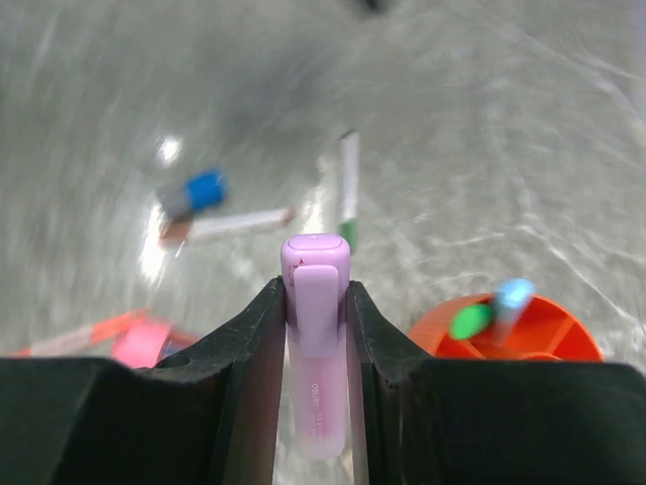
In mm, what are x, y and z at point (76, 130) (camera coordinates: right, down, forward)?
(-237, -102, 366)

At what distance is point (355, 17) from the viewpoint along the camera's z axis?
0.436 m

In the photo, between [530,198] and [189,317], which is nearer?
[189,317]

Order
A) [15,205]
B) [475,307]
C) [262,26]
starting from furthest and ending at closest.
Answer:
[262,26], [15,205], [475,307]

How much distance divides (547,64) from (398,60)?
0.608 feet

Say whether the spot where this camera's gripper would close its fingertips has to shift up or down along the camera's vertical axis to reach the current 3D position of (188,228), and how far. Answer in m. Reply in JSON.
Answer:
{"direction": "up", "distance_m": 0.029}

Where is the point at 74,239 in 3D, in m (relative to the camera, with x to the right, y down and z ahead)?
(-0.227, 0.000, 0.348)

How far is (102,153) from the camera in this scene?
366mm

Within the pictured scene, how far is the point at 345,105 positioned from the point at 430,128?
0.309 feet

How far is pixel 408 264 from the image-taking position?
0.392 meters

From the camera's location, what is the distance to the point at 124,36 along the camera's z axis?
0.391 meters

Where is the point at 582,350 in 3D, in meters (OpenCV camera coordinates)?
(0.201, 0.087, 0.314)

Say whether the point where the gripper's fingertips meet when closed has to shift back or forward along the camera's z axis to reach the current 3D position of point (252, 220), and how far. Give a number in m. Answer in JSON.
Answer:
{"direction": "forward", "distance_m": 0.224}

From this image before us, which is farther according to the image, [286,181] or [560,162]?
[560,162]

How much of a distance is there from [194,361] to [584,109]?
1.751 feet

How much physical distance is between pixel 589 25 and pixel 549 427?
0.615m

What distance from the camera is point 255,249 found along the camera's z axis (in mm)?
371

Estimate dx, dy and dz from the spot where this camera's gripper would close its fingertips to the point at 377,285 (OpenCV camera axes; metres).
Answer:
(0.050, 0.025, 0.233)

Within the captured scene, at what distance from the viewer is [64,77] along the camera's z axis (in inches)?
14.72

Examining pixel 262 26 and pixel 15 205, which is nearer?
pixel 15 205

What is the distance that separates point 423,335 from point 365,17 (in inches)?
13.66

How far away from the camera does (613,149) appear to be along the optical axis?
456 mm

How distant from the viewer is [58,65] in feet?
1.231

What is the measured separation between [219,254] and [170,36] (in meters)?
0.229

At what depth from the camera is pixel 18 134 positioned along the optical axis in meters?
0.358

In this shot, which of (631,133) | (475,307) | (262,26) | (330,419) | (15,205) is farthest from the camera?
(631,133)

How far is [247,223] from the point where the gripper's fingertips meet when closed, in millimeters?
237
